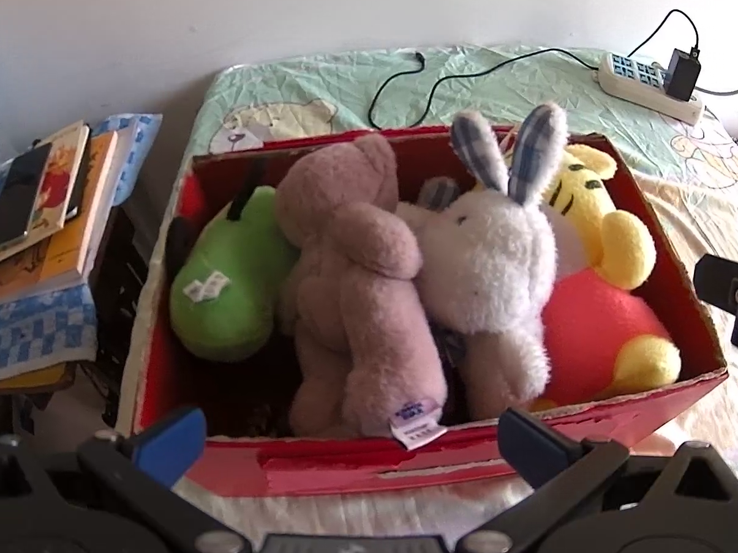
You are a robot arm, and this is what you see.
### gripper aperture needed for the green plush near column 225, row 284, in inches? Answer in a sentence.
Side to side, the width of the green plush near column 225, row 284 is about 2.0 in.

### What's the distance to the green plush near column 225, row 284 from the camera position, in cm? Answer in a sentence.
The green plush near column 225, row 284 sits 21.1 cm from the camera.

